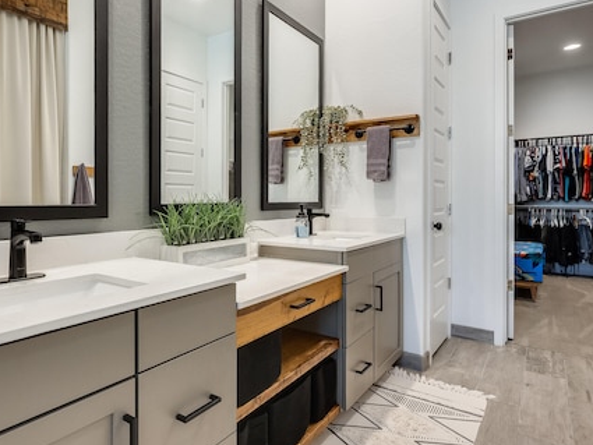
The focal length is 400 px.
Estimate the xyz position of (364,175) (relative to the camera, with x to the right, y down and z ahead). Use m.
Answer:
(0.43, -0.32, 2.76)

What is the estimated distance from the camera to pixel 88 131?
129cm

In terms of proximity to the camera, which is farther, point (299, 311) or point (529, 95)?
point (529, 95)

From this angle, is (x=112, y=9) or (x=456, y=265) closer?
(x=112, y=9)

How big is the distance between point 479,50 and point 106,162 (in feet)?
9.48

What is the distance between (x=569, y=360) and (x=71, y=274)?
3067 mm

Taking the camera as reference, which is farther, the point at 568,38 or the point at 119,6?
the point at 568,38

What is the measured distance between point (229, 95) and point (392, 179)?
1243 mm

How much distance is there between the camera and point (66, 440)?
0.72 meters

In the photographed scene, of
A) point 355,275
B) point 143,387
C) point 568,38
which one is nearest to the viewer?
point 143,387

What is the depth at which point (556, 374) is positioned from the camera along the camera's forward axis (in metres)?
2.69

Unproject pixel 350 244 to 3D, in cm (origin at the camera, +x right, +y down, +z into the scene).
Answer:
(24, 10, 198)

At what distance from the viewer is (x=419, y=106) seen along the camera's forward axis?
2.58m

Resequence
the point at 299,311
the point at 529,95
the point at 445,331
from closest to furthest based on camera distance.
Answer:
the point at 299,311, the point at 445,331, the point at 529,95

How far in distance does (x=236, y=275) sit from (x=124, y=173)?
2.12 ft

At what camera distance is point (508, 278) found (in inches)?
126

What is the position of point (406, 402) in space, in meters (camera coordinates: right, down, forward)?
(0.55, 0.92, 2.24)

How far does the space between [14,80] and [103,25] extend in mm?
379

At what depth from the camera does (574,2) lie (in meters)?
2.89

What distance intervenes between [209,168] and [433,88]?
1709 mm

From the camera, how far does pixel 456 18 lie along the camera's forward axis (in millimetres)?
3213

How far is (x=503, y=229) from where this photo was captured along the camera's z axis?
3.11 metres

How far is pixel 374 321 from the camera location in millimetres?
2191
